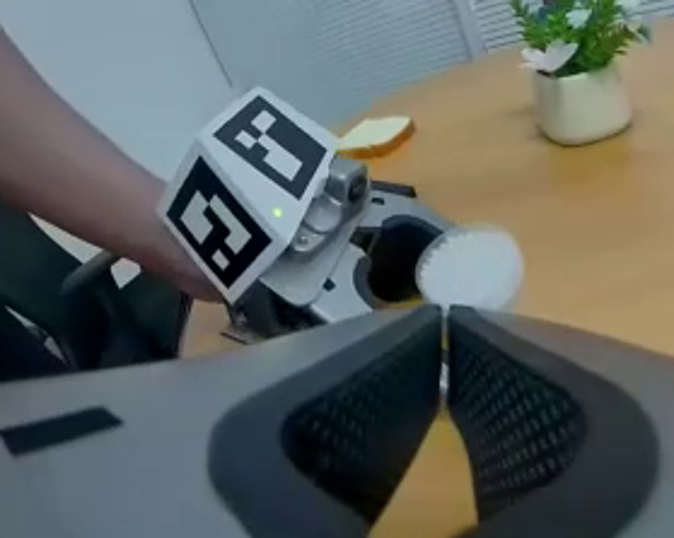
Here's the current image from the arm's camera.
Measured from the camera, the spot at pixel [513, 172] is 34.2 cm away.
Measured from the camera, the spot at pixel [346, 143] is 59.2 cm away.
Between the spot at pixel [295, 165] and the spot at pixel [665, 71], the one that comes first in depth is the spot at pixel [295, 165].
